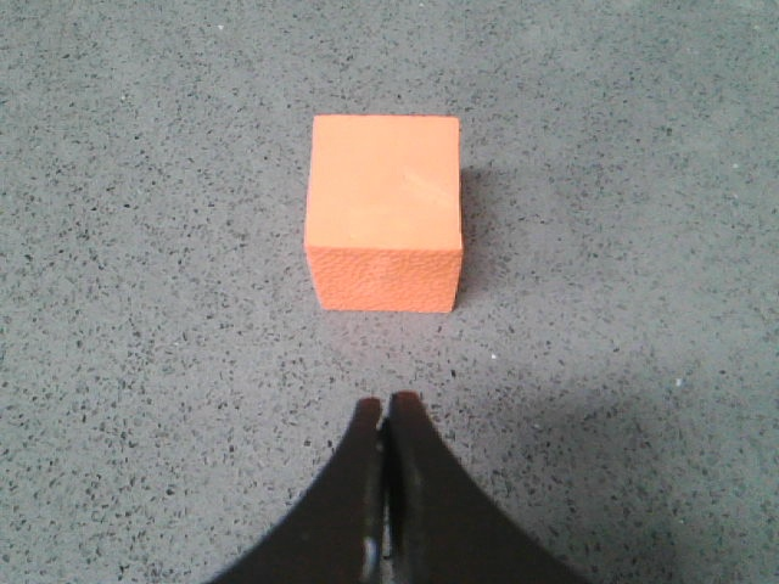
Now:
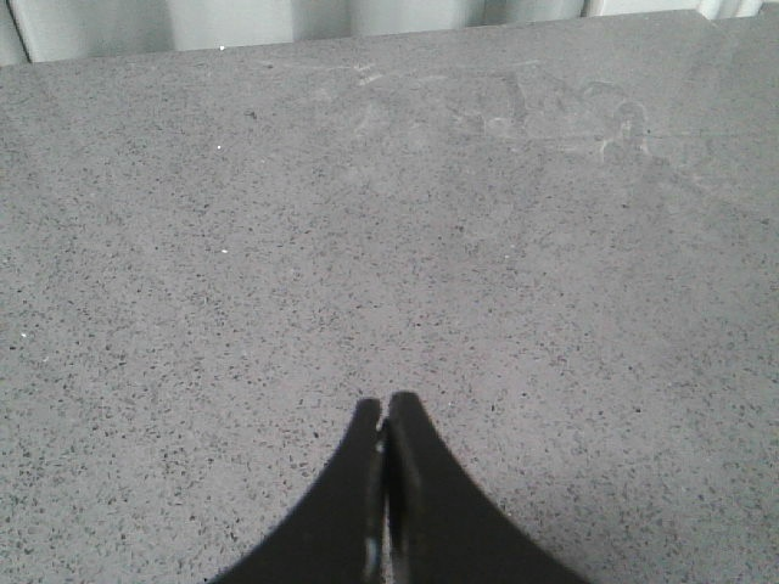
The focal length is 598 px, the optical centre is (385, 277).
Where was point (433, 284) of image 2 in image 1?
[621, 202]
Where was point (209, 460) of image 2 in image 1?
[330, 379]
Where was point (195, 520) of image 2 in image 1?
[309, 445]
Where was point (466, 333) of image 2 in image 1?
[656, 276]
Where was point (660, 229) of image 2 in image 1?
out of view
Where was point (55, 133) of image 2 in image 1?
out of view
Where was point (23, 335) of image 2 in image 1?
[138, 192]
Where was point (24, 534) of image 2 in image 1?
[128, 425]
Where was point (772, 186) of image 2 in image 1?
out of view
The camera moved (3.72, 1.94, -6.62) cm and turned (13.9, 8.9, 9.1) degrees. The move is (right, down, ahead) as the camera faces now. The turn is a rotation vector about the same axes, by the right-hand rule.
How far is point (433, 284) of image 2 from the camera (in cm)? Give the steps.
Same point in image 1: (621, 202)
Lens distortion: small
With the camera's turn undone = (621, 202) rotated by (-13.9, -8.9, -9.1) degrees = (515, 320)
Parallax in x = 515 − 433 = 82 px
Pixels from centre = 515 − 385 = 130 px
Depth = (focal length × move right − pixels from centre × move ahead) / parallax = (598 × 3.72 − 130 × (-6.62)) / 82 = (2224.56 − (-860.6)) / 82 = 3085.16 / 82 = 37.6 cm
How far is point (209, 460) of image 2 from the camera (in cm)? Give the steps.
Same point in image 1: (330, 379)
Lens distortion: small
With the camera's turn undone = (330, 379) rotated by (-13.9, -8.9, -9.1) degrees = (257, 559)
Parallax in y = 559 − 460 = 99 px
Pixels from centre = 559 − 277 = 282 px
Depth = (focal length × move down − pixels from centre × move ahead) / parallax = (598 × 1.94 − 282 × (-6.62)) / 99 = (1160.12 − (-1866.84)) / 99 = 3026.96 / 99 = 30.6 cm
